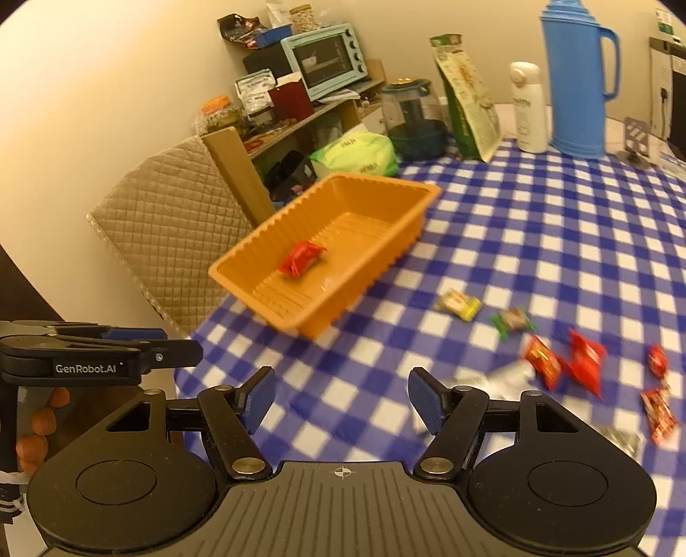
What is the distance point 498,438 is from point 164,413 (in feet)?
0.779

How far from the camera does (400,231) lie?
1.160ft

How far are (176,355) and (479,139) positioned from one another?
0.593 metres

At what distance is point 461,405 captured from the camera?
81 millimetres

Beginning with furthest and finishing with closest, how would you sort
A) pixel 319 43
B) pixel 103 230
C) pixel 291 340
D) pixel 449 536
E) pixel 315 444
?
pixel 319 43 > pixel 103 230 > pixel 291 340 > pixel 315 444 > pixel 449 536

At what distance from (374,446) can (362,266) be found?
0.578ft

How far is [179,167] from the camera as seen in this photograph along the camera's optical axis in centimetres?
82.7

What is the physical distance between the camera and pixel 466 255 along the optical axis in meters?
0.382

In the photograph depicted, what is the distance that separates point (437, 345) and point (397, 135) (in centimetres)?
44.9

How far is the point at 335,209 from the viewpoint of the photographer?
0.522 m

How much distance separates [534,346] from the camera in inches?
10.01

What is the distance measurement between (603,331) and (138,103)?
1.364 meters

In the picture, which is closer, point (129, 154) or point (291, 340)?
point (291, 340)

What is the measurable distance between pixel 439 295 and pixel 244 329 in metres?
0.253

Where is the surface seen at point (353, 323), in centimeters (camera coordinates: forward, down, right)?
(36.3, 3.0, 1.4)

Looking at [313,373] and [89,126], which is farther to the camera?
[89,126]

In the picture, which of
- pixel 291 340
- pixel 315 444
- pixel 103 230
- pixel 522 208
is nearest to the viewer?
pixel 315 444

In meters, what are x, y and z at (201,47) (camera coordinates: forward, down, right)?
(0.917, -1.012, -0.566)

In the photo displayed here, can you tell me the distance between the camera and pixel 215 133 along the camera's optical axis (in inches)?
32.65

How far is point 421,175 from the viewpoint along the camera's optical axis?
0.549 meters

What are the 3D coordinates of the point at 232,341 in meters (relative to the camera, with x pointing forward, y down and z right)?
(0.408, 0.059, -0.144)

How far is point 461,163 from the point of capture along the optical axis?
21.35 inches

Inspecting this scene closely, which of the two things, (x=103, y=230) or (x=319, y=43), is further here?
(x=319, y=43)
